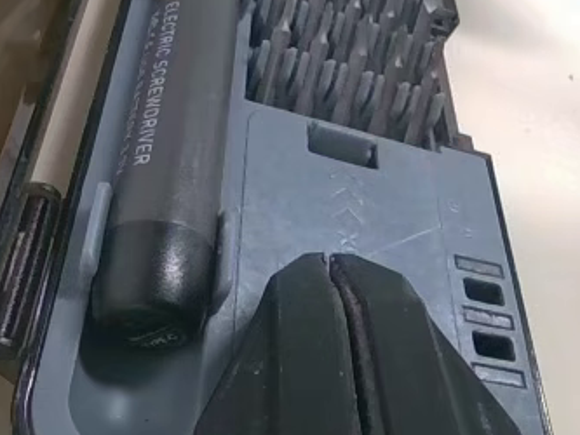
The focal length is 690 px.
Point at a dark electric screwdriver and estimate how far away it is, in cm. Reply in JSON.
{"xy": [152, 289], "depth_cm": 9.4}
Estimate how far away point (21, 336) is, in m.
0.10
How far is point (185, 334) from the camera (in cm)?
9.7
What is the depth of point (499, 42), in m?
0.21
